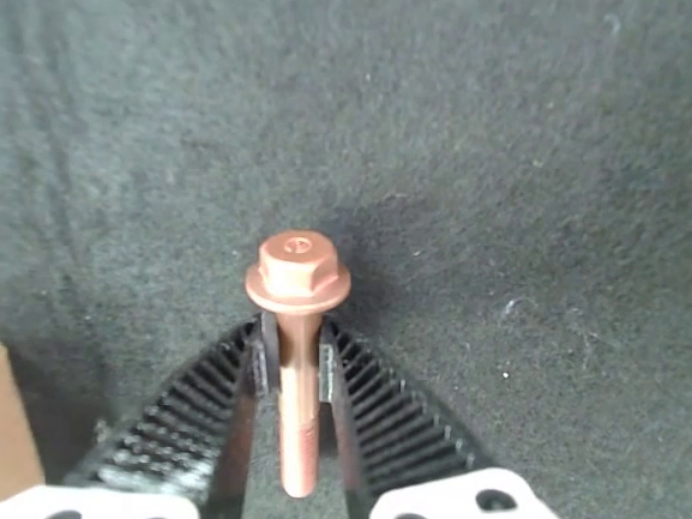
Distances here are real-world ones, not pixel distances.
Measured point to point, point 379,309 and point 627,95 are 6 centimeters apart.
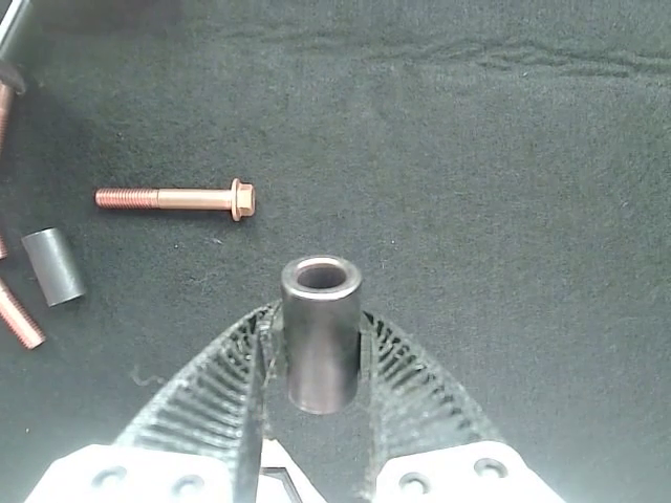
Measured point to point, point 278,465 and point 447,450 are 20 centimeters apart.
